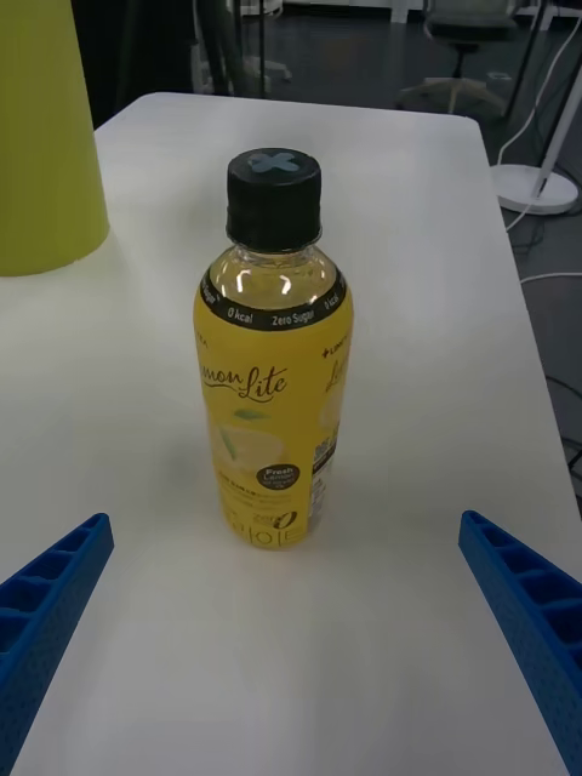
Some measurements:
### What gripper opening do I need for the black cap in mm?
29

